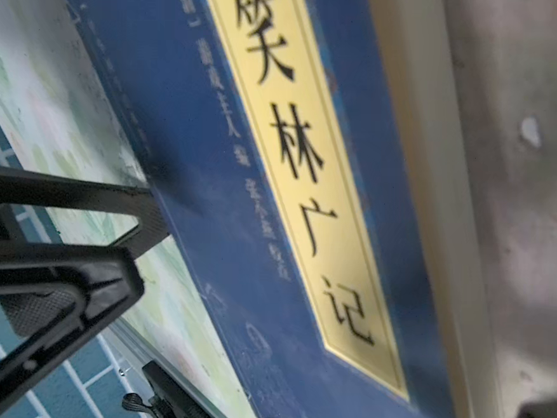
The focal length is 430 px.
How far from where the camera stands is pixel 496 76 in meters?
0.056

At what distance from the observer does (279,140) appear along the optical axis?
0.291 feet

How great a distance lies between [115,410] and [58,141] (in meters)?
0.456

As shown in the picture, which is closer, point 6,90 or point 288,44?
point 288,44

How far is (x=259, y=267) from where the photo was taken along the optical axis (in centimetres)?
12.9

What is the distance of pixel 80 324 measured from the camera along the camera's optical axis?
0.149 metres

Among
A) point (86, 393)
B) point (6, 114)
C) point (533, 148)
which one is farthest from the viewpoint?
point (86, 393)

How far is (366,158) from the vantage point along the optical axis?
0.227ft

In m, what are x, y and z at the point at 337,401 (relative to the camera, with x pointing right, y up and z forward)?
(0.018, -0.052, 0.127)

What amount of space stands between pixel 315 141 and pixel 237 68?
0.023 metres

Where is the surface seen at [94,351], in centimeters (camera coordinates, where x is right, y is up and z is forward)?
(-21.4, -16.4, 61.7)

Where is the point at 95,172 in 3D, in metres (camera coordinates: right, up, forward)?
(-0.095, 0.019, 0.271)

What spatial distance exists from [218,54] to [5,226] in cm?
11.3

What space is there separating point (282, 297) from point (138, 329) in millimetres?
306

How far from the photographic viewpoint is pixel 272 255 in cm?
11.8

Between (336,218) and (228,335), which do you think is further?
(228,335)

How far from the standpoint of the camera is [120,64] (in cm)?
14.8

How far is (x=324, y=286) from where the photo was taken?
101 mm

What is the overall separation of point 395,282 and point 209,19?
0.197 feet

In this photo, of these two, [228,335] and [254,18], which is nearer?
[254,18]

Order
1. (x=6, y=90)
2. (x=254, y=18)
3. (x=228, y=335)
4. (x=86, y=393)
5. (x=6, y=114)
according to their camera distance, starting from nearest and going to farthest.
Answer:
(x=254, y=18)
(x=228, y=335)
(x=6, y=90)
(x=6, y=114)
(x=86, y=393)

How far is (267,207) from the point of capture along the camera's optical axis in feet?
0.352

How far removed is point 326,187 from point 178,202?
9.3cm
